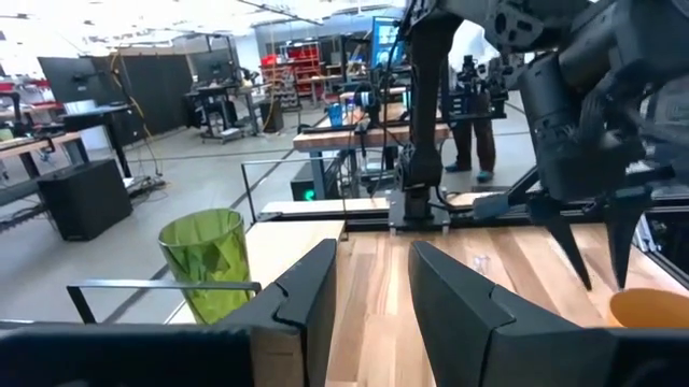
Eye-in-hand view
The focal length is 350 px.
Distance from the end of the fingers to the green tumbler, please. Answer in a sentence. It measures 0.287 m.
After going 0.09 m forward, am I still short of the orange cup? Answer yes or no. Yes.
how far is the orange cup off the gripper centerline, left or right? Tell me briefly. Best guess: 0.268 m right.
